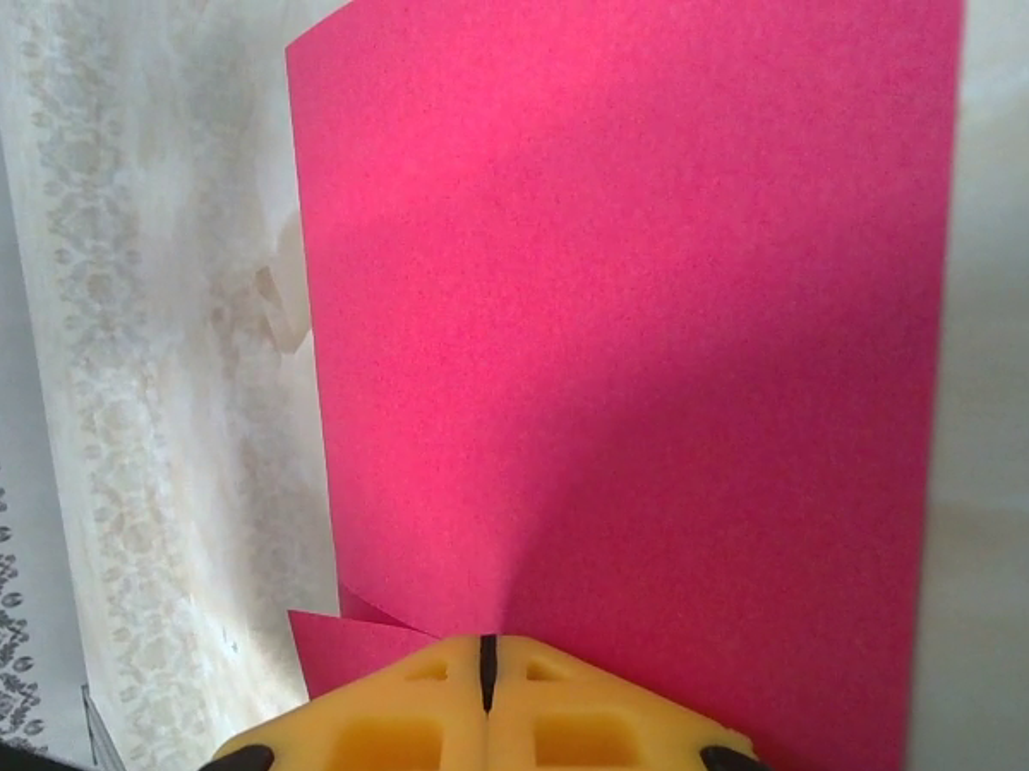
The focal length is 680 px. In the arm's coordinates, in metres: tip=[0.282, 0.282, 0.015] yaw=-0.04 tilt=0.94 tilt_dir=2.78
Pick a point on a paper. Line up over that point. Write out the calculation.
Paper: pixel (626, 239)
Spot straight below the gripper: (521, 659)
Offset right in the image ≈ 0.018 m
Offset up in the image ≈ 0.058 m
Image right, in the arm's axes = (cos(yaw), sin(yaw)) = (cos(-0.04), sin(-0.04)) = (0.999, -0.040)
Image up, in the arm's axes = (-sin(yaw), cos(yaw)) = (0.040, 0.999)
Move = offset right × image right + offset up × image up = 0.018 × (0.999, -0.040) + 0.058 × (0.040, 0.999) = (0.020, 0.057) m
Goal = tip + move = (0.282, 0.282) + (0.020, 0.057) = (0.302, 0.339) m
Distance to move = √(0.020² + 0.057²) = 0.060 m
Already lined up (within 0.02 m)? 0.060 ≥ 0.02, so no
